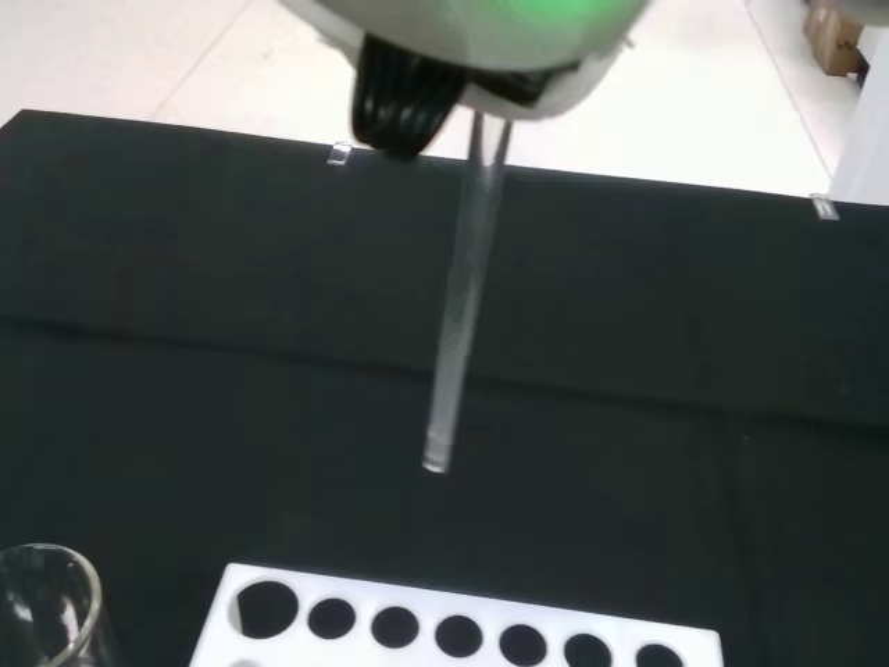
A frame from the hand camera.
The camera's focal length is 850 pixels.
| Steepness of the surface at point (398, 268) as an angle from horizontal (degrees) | 0 degrees |
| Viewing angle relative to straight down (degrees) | 50 degrees |
